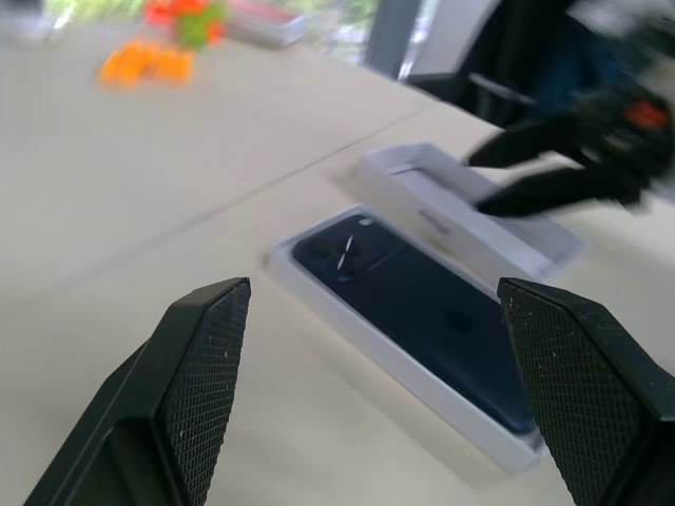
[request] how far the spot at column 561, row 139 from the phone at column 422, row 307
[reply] 0.137 meters
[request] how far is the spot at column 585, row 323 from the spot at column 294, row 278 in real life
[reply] 0.186 meters
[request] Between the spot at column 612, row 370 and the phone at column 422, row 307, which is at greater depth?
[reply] The phone at column 422, row 307
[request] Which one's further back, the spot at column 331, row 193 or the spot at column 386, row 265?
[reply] The spot at column 331, row 193
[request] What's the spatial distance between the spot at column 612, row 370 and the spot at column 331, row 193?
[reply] 0.289 meters
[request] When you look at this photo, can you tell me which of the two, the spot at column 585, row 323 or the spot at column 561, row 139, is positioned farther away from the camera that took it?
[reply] The spot at column 561, row 139
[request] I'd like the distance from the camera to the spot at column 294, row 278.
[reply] 0.245 meters
